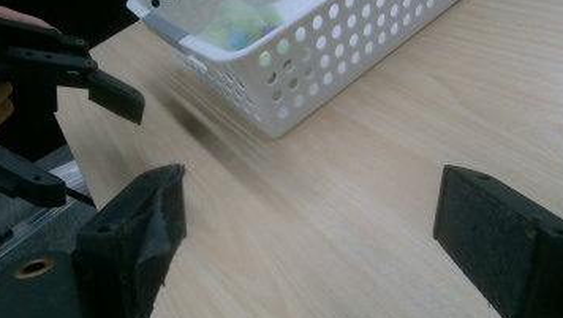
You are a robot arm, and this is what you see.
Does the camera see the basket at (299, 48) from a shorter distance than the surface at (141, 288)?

No.

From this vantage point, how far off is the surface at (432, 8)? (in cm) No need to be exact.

About 29 cm.

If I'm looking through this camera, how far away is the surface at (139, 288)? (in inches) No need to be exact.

3 in.

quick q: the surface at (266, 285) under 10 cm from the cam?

No.

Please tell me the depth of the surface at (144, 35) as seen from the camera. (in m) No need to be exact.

It's roughly 0.47 m from the lens.

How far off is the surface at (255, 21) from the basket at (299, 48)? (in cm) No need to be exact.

It comes to 8 cm.

